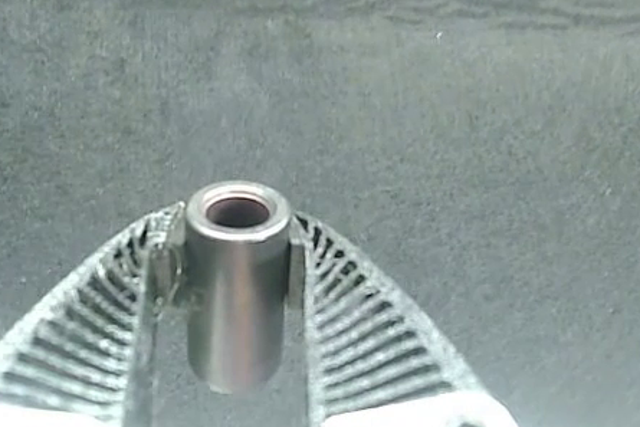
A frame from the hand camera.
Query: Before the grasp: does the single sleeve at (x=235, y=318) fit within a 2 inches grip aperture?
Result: yep
